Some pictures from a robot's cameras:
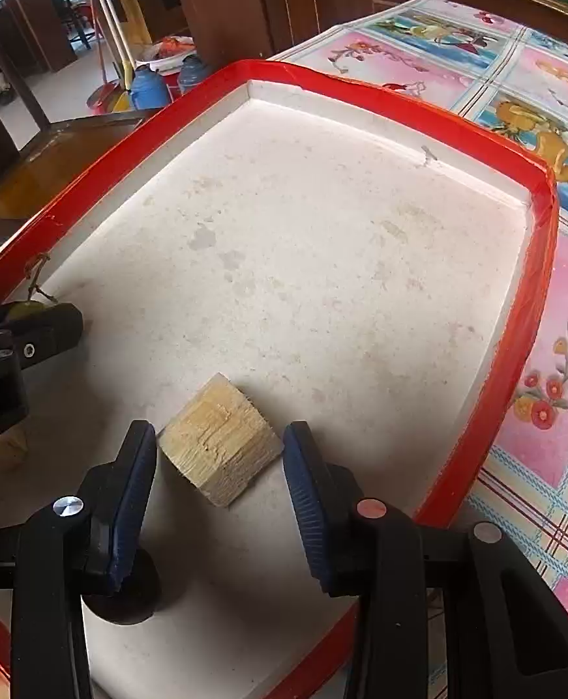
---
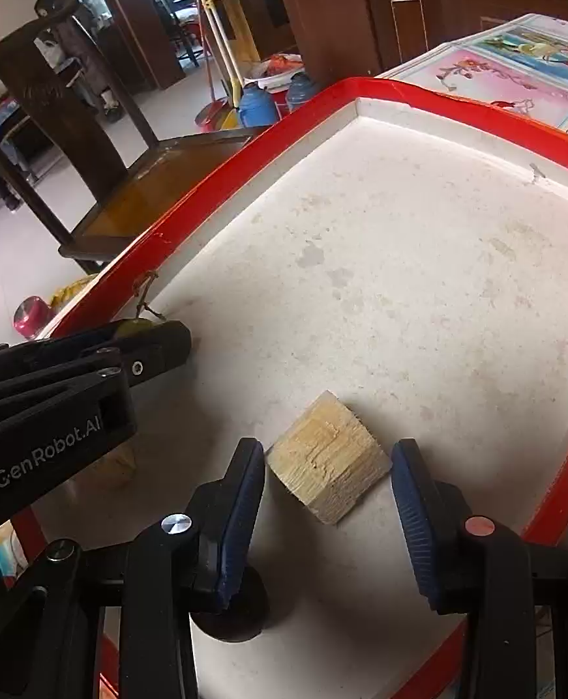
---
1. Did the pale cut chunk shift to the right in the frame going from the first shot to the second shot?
Yes
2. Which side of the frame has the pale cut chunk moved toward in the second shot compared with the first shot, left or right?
Right
